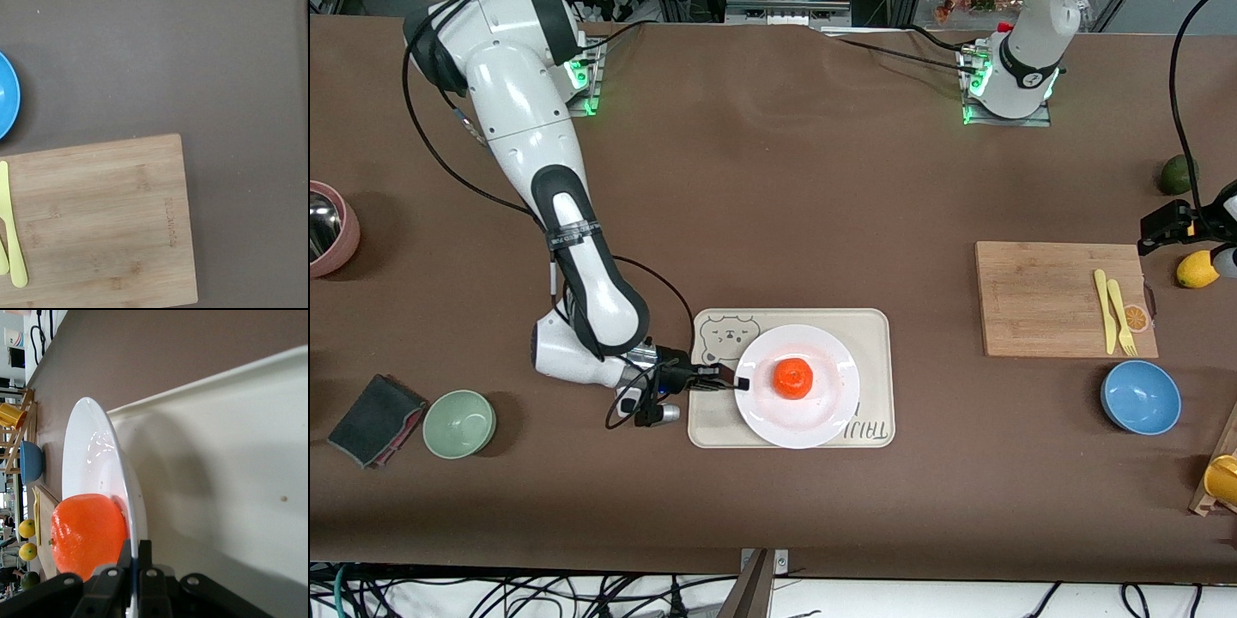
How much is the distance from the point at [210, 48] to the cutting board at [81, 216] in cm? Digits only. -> 27.9
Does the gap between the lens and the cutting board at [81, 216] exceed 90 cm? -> Nope.
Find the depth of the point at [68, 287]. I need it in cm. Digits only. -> 52.2
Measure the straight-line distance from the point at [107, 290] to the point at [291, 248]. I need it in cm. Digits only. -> 26.3
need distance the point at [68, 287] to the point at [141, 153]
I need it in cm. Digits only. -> 20.9
